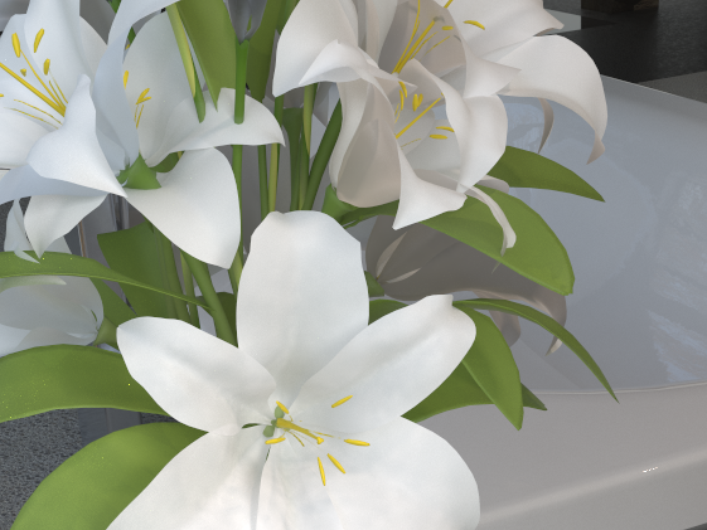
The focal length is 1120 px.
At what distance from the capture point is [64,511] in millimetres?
567

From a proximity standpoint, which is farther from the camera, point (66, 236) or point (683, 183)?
point (683, 183)

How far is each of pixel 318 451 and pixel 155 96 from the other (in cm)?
22

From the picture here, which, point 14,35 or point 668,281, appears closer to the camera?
point 14,35

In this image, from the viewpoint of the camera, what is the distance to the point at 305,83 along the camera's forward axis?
0.56 m

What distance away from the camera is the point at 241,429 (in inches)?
24.1

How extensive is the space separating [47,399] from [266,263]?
16 cm

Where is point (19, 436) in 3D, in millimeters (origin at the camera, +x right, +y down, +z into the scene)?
(-693, 357, 2291)

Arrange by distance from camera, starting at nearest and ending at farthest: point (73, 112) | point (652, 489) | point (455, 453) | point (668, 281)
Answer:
point (73, 112)
point (455, 453)
point (652, 489)
point (668, 281)

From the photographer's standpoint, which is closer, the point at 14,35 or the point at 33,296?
the point at 14,35

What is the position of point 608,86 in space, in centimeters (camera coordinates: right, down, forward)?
(60, -43, 270)

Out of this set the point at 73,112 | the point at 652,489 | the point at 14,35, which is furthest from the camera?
the point at 652,489

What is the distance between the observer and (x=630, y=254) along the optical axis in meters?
2.41

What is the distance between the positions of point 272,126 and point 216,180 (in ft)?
0.16

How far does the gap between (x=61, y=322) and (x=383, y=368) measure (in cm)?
24

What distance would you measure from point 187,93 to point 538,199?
215cm

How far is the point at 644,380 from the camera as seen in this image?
225 cm

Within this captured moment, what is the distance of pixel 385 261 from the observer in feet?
2.75

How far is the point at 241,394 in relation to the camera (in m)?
0.59

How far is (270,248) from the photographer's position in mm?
569

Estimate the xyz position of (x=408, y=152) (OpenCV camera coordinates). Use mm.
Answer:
(32, -65, 647)

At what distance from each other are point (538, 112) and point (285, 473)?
2235mm

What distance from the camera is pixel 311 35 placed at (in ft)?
1.87
